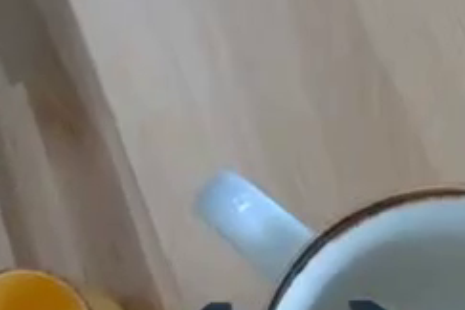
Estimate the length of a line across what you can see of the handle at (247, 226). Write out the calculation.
Real size: about 2.6 cm
Edges: (232, 245), (271, 198)
Size in the image = sqrt((271 - 232)^2 + (245 - 198)^2) = 61 px
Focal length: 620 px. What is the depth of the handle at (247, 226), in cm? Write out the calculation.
Distance from the camera = focal length * real size / size in the image = 620 * 2.6 / 61 = 26.4 cm
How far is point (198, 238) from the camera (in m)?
0.27
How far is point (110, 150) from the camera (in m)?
0.44
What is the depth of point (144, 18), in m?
0.29
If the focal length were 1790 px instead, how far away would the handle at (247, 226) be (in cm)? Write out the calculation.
Distance from the camera = focal length * real size / size in the image = 1790 * 2.6 / 61 = 76.3 cm
